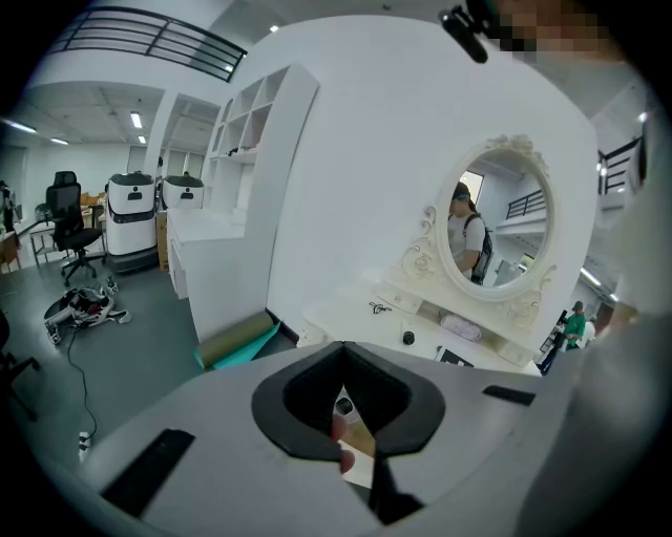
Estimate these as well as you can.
(1) what's the real distance the spot at column 389, row 190 to the spot at column 434, row 167
[m]
Solution: 0.219 meters
(2) How far off is the spot at column 442, row 249 from the spot at column 404, row 265? [m]
Solution: 0.169 meters
(3) Tell me how much more distant the spot at column 380, row 146 is than the spot at column 345, row 316. [m]
Solution: 0.180 meters
(4) Quick one: depth of the spot at column 389, row 190? [m]
Solution: 0.651 meters
